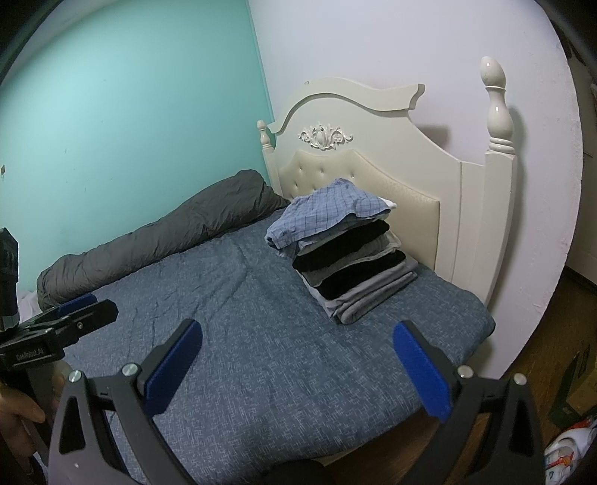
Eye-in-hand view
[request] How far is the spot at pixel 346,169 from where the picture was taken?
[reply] about 777 millimetres
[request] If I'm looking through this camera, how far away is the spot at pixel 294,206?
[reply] about 567 millimetres
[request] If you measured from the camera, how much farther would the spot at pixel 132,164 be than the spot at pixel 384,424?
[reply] about 772 millimetres
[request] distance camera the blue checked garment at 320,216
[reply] about 435 millimetres
